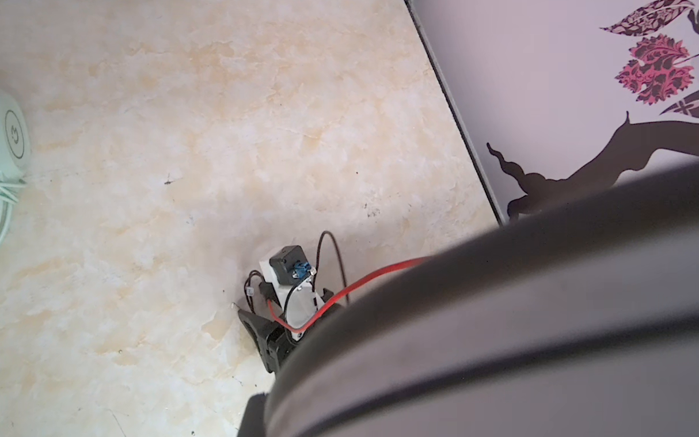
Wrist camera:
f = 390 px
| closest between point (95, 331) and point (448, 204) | point (95, 331) |
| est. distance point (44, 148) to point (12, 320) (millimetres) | 196 |
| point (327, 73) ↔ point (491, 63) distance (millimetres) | 332 |
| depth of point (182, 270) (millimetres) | 478 |
